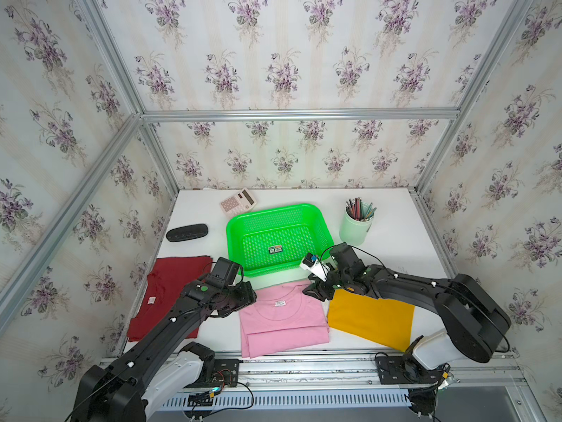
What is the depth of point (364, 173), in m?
1.217
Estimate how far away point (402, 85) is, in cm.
91.6
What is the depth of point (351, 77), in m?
0.900
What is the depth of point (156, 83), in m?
0.899
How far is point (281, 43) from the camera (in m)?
0.820
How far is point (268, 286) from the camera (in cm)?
91.8
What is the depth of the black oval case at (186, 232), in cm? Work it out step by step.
Endpoints: (165, 236), (207, 228)
Real size: about 16.5 cm
Apparent size = sqrt((207 - 165)^2 + (236 - 228)^2) = 43 px
Focal length: about 260 px
Distance = focal length * real size / apparent size = 260 * 16.5 / 43 = 99.8 cm
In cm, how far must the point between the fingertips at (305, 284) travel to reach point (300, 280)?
7.0
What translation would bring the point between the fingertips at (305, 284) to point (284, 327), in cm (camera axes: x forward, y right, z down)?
-3.8, -7.0, 12.5
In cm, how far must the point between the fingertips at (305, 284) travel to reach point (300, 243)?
21.2
